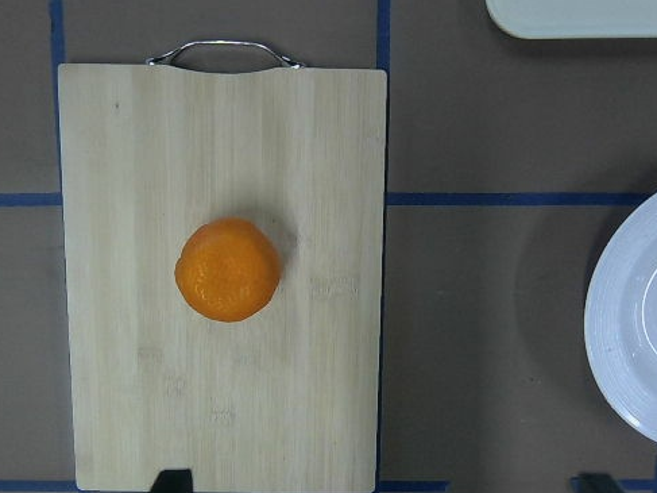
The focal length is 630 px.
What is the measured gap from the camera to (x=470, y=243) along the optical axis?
49.4cm

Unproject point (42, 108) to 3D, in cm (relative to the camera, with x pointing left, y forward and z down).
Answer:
(21.6, 47.8, -10.4)

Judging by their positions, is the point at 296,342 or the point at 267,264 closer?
the point at 267,264

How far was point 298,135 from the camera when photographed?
18.75 inches

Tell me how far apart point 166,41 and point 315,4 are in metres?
0.114

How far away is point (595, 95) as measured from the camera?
1.574 ft

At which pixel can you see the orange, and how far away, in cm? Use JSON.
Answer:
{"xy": [228, 269], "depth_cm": 42.0}

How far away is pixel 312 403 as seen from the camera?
1.643 ft

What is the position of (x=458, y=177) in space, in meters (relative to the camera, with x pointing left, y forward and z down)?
(-0.100, 0.487, -0.053)

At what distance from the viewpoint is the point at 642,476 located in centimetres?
52.1

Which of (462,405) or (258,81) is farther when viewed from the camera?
(462,405)

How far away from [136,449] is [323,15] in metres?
0.370

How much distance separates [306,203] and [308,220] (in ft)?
0.044

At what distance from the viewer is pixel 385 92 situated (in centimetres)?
47.3

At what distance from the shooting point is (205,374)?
49.8 cm

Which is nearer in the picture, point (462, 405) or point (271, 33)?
point (271, 33)

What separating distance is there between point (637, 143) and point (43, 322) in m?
0.487

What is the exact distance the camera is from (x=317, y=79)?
1.546 ft
